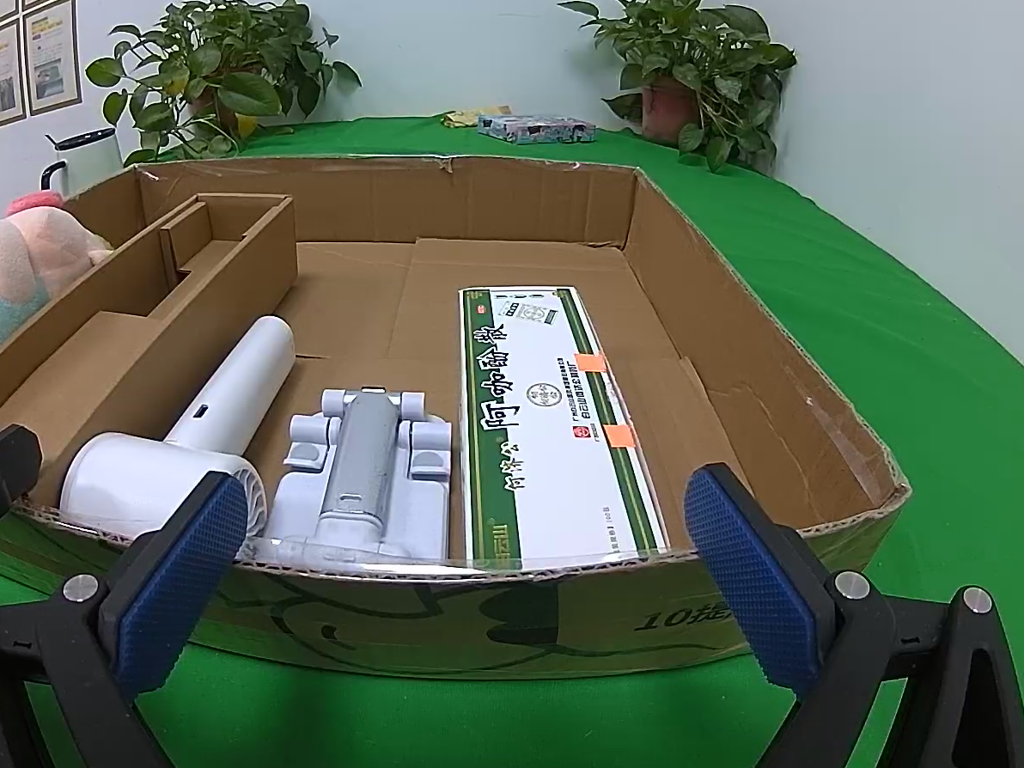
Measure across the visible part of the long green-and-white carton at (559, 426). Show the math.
Physical size ≈ 6.2 cm
Edges: (464, 428), (631, 425)
Size in the image = √((631 − 464)² + (428 − 425)²) = 167 px
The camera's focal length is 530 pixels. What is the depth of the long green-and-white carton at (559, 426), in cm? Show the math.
Distance = focal length × physical size ÷ size in the image = 530 × 6.2 ÷ 167 = 19.7 cm
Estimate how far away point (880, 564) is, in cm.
16.2
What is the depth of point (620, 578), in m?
0.102
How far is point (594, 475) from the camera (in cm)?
16.8
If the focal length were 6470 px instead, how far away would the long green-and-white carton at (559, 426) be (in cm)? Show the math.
Distance = focal length × physical size ÷ size in the image = 6470 × 6.2 ÷ 167 = 240.2 cm
